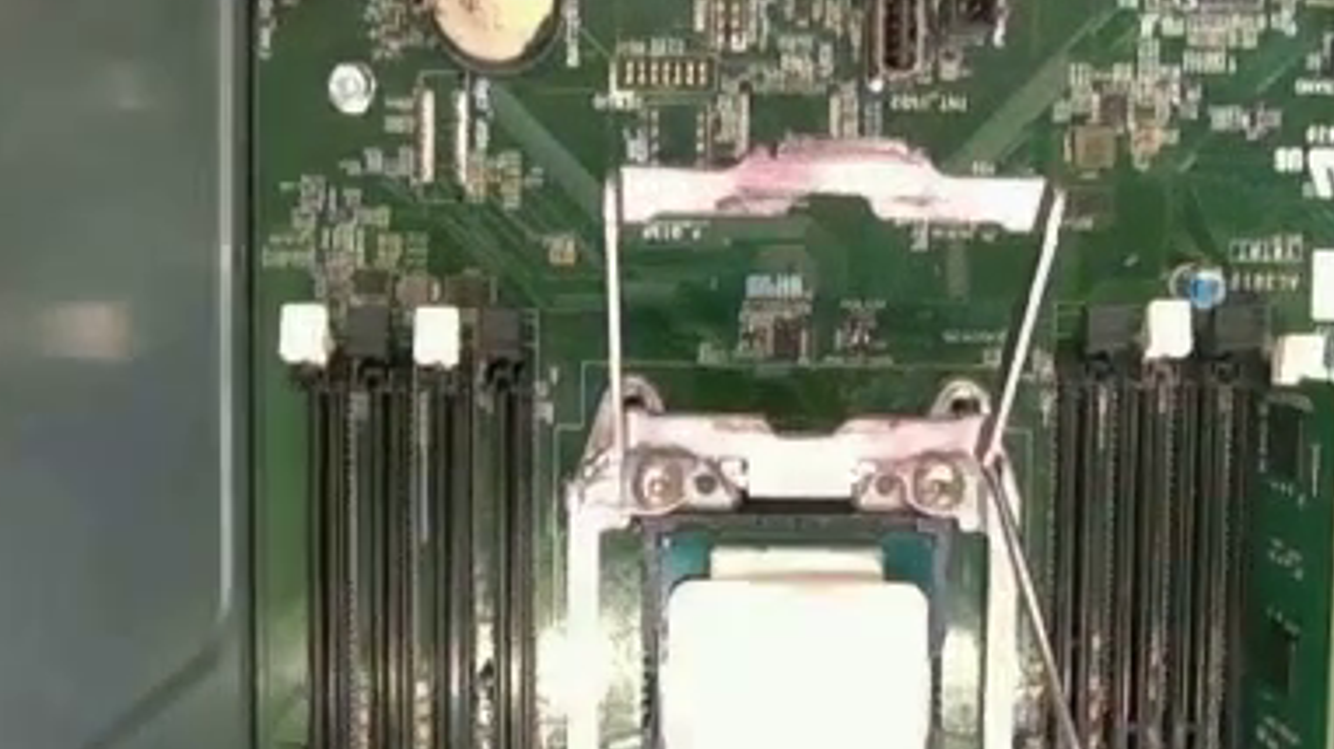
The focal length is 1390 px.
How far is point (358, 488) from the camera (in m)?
0.232
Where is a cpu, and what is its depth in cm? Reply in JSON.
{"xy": [793, 687], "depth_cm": 22.9}
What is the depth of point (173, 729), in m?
0.204
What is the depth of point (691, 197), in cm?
22.8
